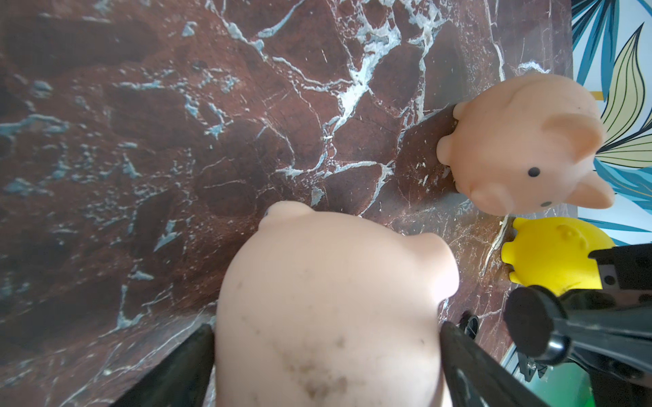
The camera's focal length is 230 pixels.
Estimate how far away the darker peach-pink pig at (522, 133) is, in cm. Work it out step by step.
True size ≈ 10.9 cm
Edge pixels: (518, 76), (528, 213)
Size in the image = √((528 − 518)² + (213 − 76)²) = 137 px
Distance = focal length × true size ÷ size in the image = 230 × 10.9 ÷ 137 = 18.3 cm
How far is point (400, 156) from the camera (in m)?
0.211
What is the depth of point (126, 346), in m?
0.116
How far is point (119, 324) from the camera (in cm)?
11.4
